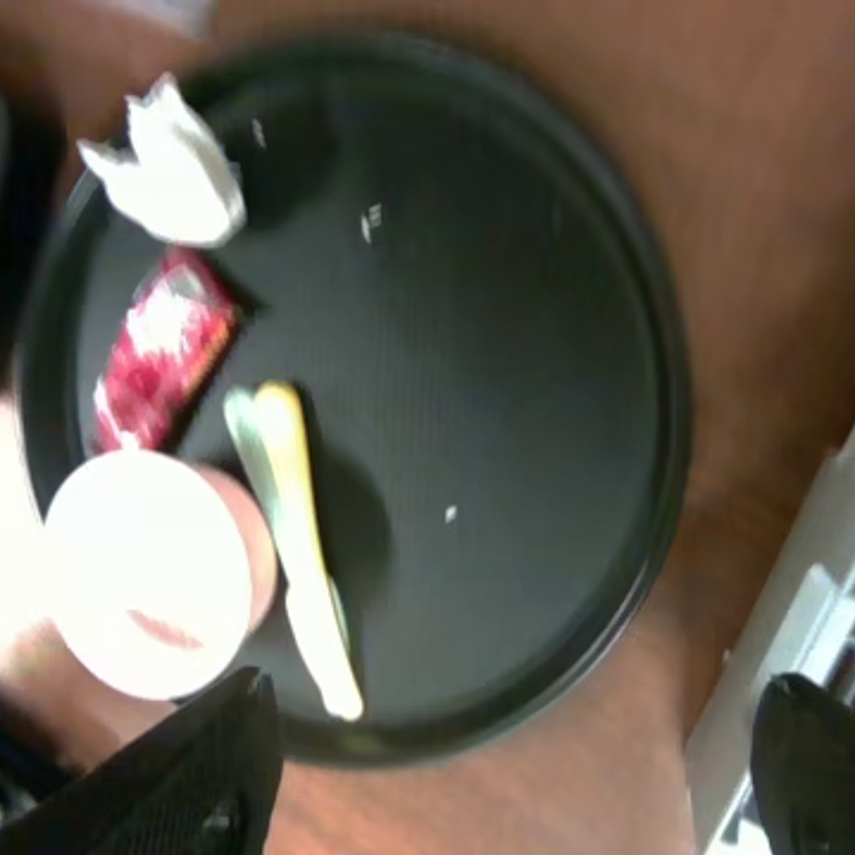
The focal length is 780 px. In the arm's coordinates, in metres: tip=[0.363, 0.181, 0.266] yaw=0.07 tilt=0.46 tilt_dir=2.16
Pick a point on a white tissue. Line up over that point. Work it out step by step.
White tissue: pixel (172, 182)
Where the gripper would land: (659, 486)
Offset right in the image: about -0.227 m
Offset up in the image: about 0.140 m
Image right, in the arm's axes = (cos(yaw), sin(yaw)) = (cos(0.07), sin(0.07)) = (0.998, 0.070)
Image up, in the arm's axes = (-sin(yaw), cos(yaw)) = (-0.070, 0.998)
Move = offset right * image right + offset up * image up = -0.227 * (0.998, 0.070) + 0.140 * (-0.070, 0.998) = (-0.236, 0.124) m
Goal = tip + move = (0.363, 0.181) + (-0.236, 0.124) = (0.127, 0.305) m
Distance to move = sqrt((-0.236)^2 + 0.124^2) = 0.267 m
Lined up before the move (within 0.02 m)? 0.267 >= 0.02, so no
